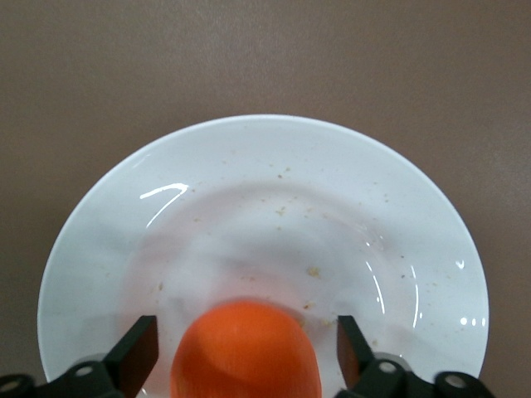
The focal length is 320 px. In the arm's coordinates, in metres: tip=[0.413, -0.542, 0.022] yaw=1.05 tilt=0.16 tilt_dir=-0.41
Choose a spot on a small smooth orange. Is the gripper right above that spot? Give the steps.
Small smooth orange: at (246, 348)
Where the gripper would land: (247, 324)
Offset right in the picture ~ 0.000 m
Offset up in the picture ~ 0.004 m
Picture right, in the arm's axes = (cos(yaw), sin(yaw)) = (cos(1.05), sin(1.05)) = (0.498, 0.867)
Picture up, in the arm's axes = (-sin(yaw), cos(yaw)) = (-0.867, 0.498)
Move = offset right * picture right + offset up * picture up = 0.000 * (0.498, 0.867) + 0.004 * (-0.867, 0.498) = (-0.003, 0.002) m
Target = tip + move = (0.413, -0.542) + (-0.003, 0.002) = (0.410, -0.540) m
Length of the move = sqrt((-0.003)**2 + 0.002**2) = 0.004 m
Lined up (within 0.02 m)? 0.004 < 0.02, so yes
